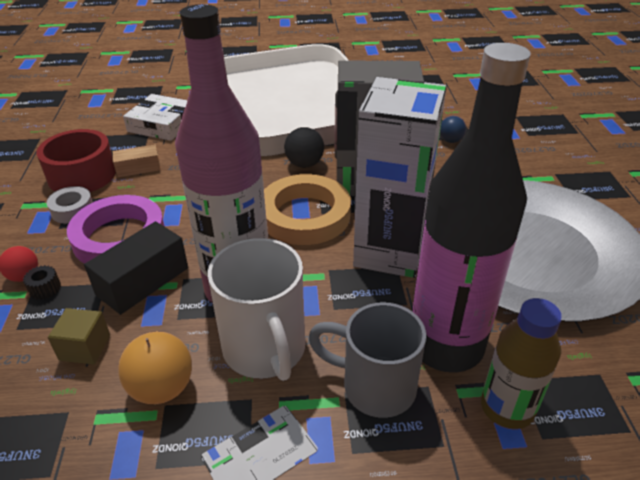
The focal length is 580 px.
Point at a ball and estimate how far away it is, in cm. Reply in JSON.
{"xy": [452, 129], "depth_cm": 84.3}
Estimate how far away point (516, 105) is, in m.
0.401
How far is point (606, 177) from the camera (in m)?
0.798
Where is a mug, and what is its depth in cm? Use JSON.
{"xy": [255, 320], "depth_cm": 49.7}
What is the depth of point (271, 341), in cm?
51.9
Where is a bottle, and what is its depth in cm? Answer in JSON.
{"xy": [523, 365], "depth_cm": 45.3}
